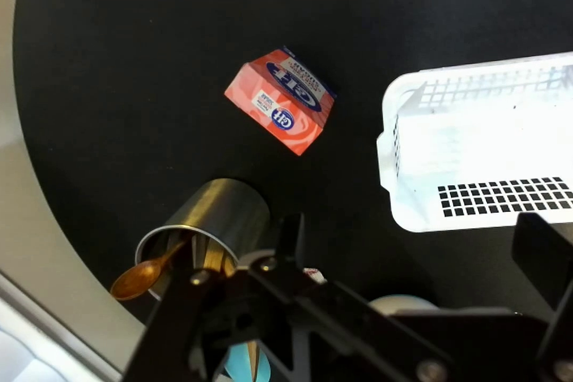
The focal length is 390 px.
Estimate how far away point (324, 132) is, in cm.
56.3
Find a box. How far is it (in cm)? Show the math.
Pixel: (276, 90)
Endpoints: (245, 63), (323, 127)
Apparent span = √((323 − 245)² + (127 − 63)²) = 101 px
Physical span ≈ 9.6 cm
Depth = focal length × physical span ÷ apparent span = 390 × 9.6 ÷ 101 = 37.1 cm
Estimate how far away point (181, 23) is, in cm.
51.7
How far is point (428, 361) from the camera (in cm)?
7.1
